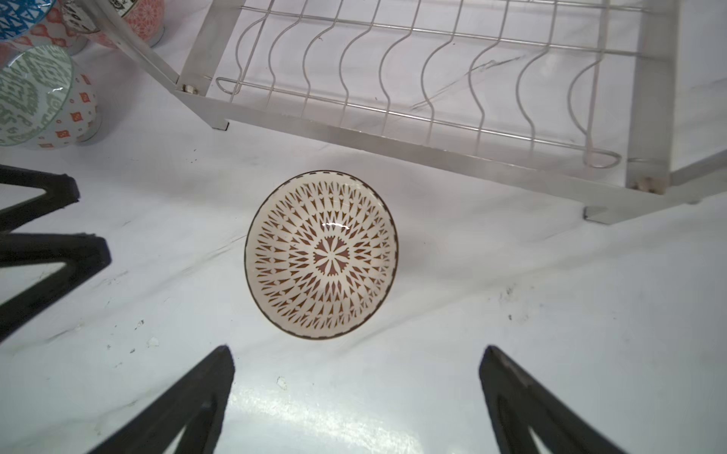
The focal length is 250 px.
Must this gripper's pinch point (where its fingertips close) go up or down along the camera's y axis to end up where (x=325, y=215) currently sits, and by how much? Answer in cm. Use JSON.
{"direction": "up", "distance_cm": 5.0}

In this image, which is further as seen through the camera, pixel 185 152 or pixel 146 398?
pixel 185 152

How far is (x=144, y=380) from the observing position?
24.3cm

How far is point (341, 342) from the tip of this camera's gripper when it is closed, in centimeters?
14.0

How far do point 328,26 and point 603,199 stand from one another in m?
0.303

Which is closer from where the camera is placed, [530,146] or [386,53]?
[530,146]

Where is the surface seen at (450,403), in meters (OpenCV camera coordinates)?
(0.076, 0.140, 0.200)

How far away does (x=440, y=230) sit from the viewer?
229mm

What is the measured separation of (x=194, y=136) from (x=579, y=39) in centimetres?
41.4

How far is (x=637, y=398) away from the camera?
18.2 centimetres

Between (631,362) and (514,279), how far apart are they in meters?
0.091

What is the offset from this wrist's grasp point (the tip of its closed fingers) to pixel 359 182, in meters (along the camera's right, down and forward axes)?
(0.005, -0.074, 0.100)

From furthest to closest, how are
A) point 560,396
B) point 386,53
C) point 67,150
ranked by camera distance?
1. point 67,150
2. point 386,53
3. point 560,396

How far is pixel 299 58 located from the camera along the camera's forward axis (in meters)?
0.292

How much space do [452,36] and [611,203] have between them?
0.662 ft

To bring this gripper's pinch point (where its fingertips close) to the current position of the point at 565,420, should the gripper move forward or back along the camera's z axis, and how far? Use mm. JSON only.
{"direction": "back", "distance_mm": 34}

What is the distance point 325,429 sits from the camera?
0.209 metres

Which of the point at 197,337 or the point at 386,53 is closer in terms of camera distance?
the point at 197,337

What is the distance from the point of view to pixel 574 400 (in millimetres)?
188

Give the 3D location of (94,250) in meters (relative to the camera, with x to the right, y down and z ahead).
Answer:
(-0.124, 0.016, 0.121)

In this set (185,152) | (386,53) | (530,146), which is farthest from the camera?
(185,152)

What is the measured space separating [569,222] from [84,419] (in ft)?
1.563

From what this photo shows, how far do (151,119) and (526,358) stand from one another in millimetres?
456

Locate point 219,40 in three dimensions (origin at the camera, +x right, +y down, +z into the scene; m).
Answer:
(-0.134, -0.163, 0.254)

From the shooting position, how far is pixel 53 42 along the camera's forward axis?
321 millimetres

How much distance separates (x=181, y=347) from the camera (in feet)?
0.801

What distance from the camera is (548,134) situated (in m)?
0.231
